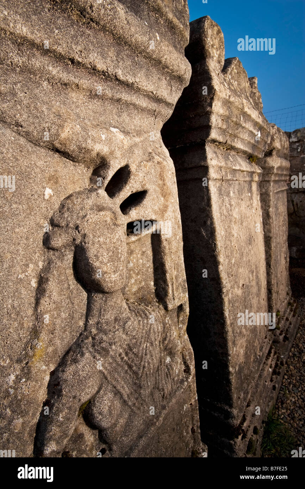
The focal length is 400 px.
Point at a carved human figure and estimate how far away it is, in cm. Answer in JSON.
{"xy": [107, 338], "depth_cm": 60.6}
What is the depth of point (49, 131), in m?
0.535
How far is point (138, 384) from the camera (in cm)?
64.7
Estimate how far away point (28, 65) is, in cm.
51.5
